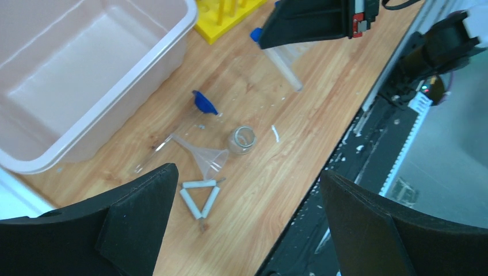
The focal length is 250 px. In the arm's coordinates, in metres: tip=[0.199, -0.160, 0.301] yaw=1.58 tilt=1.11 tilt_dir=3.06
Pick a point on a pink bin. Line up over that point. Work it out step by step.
Pink bin: pixel (75, 63)
Where the gripper would land: (219, 188)
Offset right in the image ~ -0.256 m
Offset up in the image ~ 0.201 m
Image right, in the arm's axes = (cos(yaw), sin(yaw)) = (cos(1.58), sin(1.58)) = (-0.009, 1.000)
Image up, in the arm's axes = (-sin(yaw), cos(yaw)) = (-1.000, -0.009)
Move = offset right * image right + offset up * image up = -0.256 * (-0.009, 1.000) + 0.201 * (-1.000, -0.009) = (-0.199, -0.258) m
Target = tip + move = (0.199, -0.160) + (-0.199, -0.258) = (0.000, -0.418) m
Length of the move = sqrt((-0.199)**2 + (-0.258)**2) = 0.326 m
Lined up to begin with (within 0.02 m)? 0.326 >= 0.02, so no
